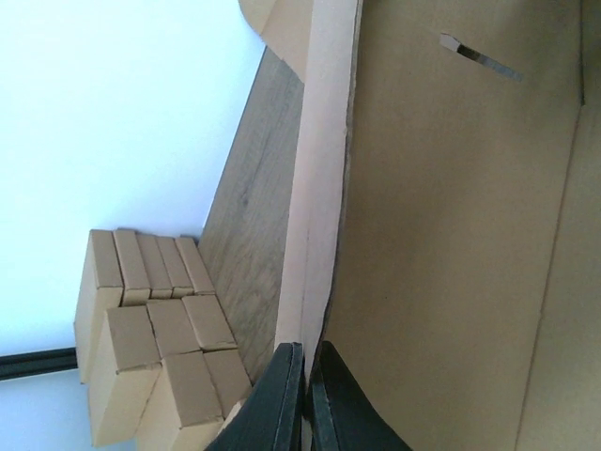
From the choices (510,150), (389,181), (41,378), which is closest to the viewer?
(389,181)

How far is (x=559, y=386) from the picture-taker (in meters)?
0.21

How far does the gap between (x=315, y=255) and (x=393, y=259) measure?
69 mm

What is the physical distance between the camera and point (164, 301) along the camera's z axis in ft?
1.72

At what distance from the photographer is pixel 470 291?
179 millimetres

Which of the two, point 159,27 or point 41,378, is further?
point 41,378

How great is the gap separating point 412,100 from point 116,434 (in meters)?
0.57

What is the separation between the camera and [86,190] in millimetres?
529

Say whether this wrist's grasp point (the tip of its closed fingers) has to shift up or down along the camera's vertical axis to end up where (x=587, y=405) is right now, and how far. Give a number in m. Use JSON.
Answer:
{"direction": "down", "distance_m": 0.061}

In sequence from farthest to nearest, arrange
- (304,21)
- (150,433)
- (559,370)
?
(150,433) → (304,21) → (559,370)

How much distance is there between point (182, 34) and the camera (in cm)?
47.2

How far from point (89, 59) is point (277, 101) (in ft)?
0.76

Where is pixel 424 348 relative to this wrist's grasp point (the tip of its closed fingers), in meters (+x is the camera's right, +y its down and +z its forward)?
(0.054, 0.019, 0.070)

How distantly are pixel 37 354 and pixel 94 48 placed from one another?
54.0 centimetres

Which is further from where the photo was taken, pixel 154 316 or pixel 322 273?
pixel 154 316

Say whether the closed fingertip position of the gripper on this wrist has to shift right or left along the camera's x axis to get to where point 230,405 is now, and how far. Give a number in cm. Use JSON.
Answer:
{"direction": "left", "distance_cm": 8.9}

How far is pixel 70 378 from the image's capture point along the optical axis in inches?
26.21

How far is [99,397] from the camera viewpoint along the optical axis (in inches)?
18.83

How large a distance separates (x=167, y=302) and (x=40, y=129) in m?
0.28

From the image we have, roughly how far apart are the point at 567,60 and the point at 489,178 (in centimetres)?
9.1

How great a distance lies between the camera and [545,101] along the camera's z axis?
0.20 m

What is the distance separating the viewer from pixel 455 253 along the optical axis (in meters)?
0.17

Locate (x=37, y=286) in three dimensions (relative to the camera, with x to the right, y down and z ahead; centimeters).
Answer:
(-42.5, 9.1, 57.8)

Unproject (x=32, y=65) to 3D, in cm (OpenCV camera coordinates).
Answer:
(-31.1, -18.7, 41.6)

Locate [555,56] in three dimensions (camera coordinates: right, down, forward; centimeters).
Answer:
(13.7, -9.4, 19.8)

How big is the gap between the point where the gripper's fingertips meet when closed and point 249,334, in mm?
418

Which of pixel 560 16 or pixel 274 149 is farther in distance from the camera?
pixel 274 149
